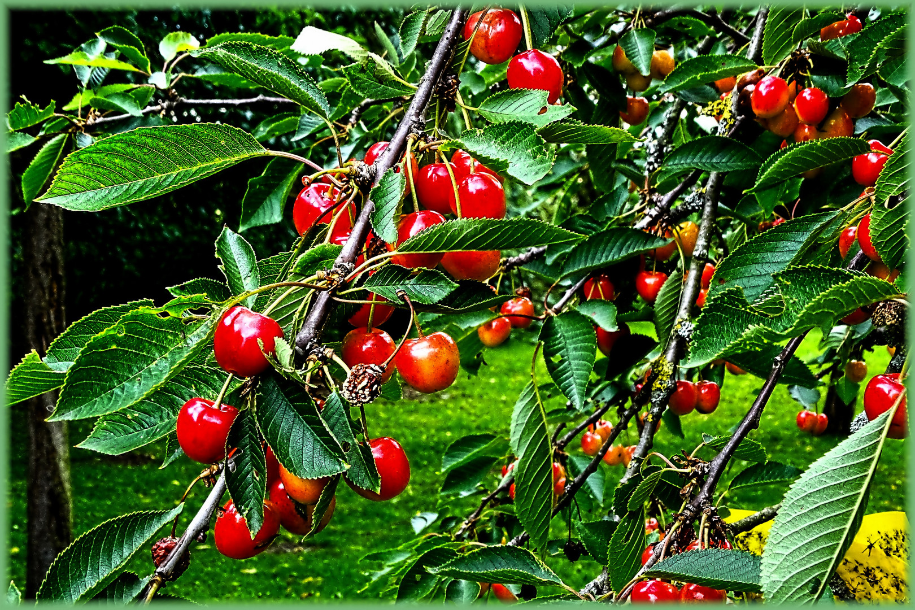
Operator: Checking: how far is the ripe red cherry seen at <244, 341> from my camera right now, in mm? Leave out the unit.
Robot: 327
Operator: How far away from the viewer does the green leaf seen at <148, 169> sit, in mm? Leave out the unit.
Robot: 349
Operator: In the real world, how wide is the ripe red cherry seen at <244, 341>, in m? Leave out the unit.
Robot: 0.023
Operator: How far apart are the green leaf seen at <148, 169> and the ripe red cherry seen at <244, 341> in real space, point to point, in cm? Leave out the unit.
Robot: 8.0
